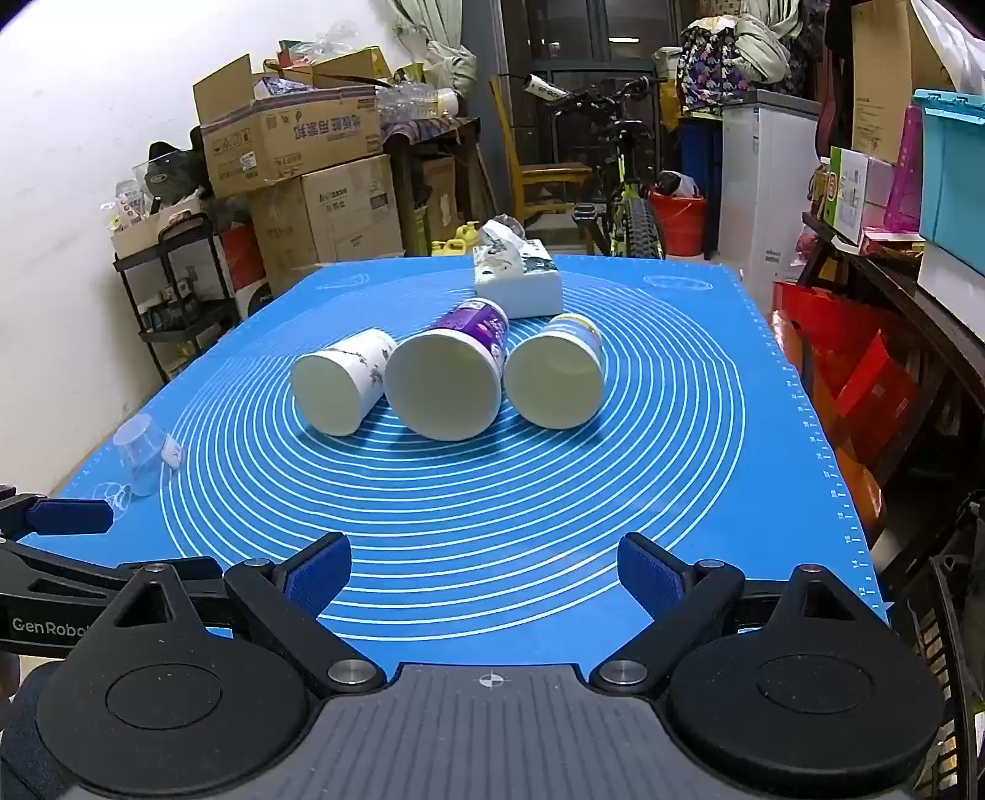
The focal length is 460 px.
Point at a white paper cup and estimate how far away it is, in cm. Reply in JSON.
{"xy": [337, 384], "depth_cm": 31.7}
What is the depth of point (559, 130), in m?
2.576
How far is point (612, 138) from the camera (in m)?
0.924
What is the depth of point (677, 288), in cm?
52.2
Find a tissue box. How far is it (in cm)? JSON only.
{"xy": [531, 293], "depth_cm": 45.7}
